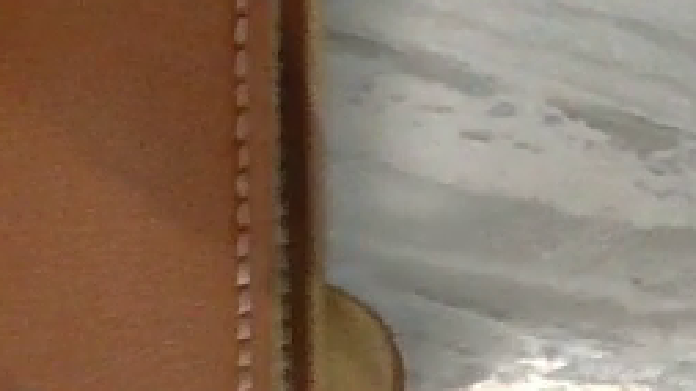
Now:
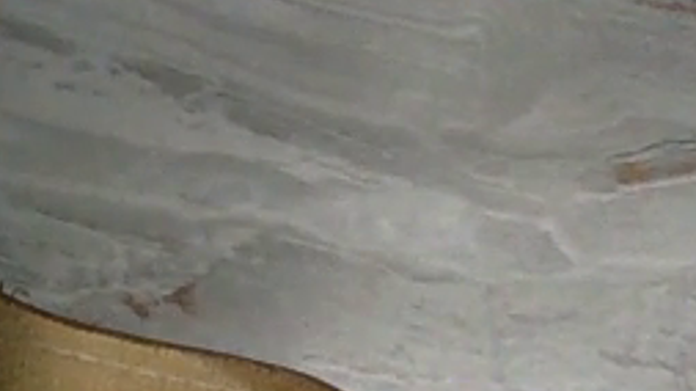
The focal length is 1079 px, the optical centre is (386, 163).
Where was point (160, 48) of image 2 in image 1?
[623, 89]
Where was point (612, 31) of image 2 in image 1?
out of view
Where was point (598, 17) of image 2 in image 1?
out of view
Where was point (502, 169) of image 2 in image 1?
out of view
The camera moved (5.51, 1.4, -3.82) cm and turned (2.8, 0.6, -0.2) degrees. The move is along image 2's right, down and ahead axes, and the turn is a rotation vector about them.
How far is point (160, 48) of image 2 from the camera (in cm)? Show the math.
In image 1: (623, 89)
Lens distortion: small
Corrected for the turn = (623, 89) rotated by (-2.8, -0.6, 0.2) degrees = (611, 143)
Disparity in x = 611 - 160 = 451 px
Pixels from centre = 611 - 386 = 225 px
Depth = (focal length · move right - pixels from centre · move ahead) / disparity = (1079 · 5.51 - 225 · (-3.82)) / 451 = (5945.29 - (-859.5)) / 451 = 6804.79 / 451 = 15.1 cm
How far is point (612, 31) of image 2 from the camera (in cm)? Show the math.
In image 1: out of view, so can't triangulate
Depth ≈ 13.5 cm
